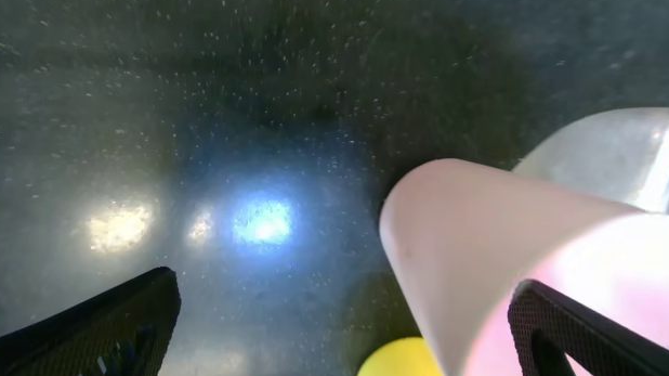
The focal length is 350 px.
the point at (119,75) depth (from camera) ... 4.5in
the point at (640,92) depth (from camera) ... 7.0in
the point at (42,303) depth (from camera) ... 5.2in
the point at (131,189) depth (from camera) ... 5.0in
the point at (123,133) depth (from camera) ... 4.7in
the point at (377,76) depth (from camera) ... 5.5in
